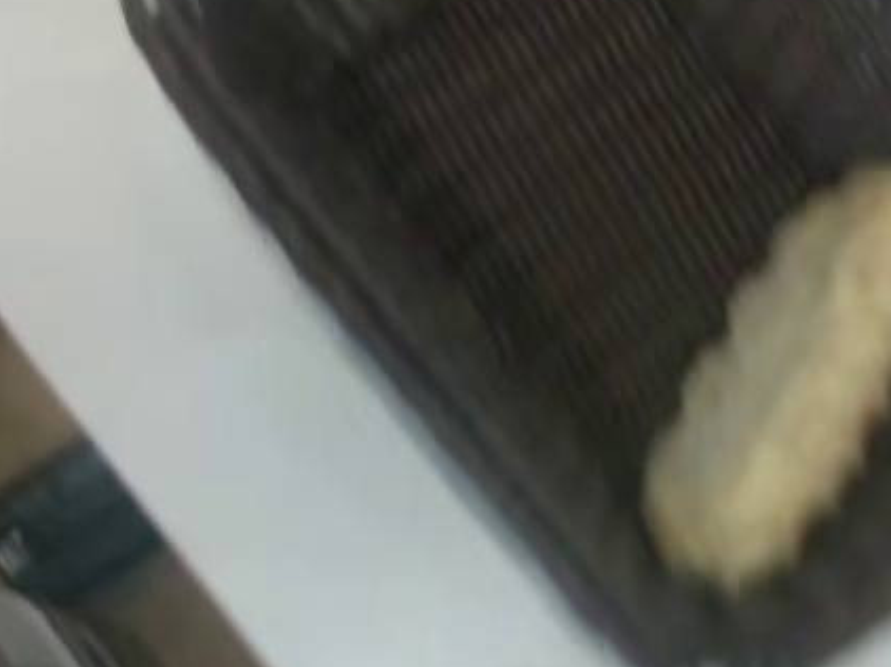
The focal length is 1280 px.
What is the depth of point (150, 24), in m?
0.361
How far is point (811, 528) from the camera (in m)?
0.382
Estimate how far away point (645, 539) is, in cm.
39.6
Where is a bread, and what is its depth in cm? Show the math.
Location: (759, 454)
Edges: (728, 334), (881, 415)
Apparent size = √((881 − 728)² + (415 − 334)²) = 173 px
Actual size ≈ 5.4 cm
Distance = focal length × actual size ÷ apparent size = 1280 × 5.4 ÷ 173 = 40.0 cm
